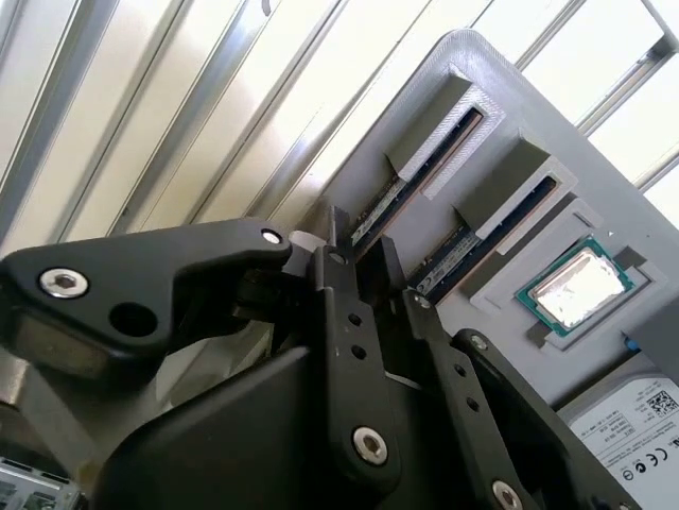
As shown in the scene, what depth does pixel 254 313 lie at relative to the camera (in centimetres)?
10.8

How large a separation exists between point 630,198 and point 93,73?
20.5 centimetres

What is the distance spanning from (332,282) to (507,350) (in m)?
0.13

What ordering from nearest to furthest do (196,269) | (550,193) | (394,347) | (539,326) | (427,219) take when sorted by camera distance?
1. (196,269)
2. (394,347)
3. (550,193)
4. (427,219)
5. (539,326)

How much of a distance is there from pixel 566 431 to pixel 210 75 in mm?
146

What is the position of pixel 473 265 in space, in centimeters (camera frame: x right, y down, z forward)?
(4.8, 0.4, 14.9)

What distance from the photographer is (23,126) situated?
0.487 feet

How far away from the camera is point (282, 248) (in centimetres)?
10.9

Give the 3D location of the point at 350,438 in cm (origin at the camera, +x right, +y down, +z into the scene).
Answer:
(0.2, 2.7, 6.2)

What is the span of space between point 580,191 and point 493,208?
46mm

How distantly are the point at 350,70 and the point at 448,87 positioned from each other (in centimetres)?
3.4

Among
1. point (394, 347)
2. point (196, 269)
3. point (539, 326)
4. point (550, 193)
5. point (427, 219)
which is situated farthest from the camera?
point (539, 326)

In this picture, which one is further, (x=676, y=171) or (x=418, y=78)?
(x=676, y=171)

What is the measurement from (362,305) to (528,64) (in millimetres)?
110

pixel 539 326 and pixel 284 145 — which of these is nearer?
pixel 284 145

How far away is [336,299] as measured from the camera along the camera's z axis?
0.10 metres

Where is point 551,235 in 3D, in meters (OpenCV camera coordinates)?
(0.082, -0.007, 0.161)

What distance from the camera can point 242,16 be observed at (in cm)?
13.6

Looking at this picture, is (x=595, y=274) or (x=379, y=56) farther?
(x=595, y=274)

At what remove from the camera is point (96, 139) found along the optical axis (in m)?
0.15

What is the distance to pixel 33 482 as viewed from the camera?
0.725 ft

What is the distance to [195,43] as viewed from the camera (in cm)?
13.8

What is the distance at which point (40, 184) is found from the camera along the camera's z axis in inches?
6.23
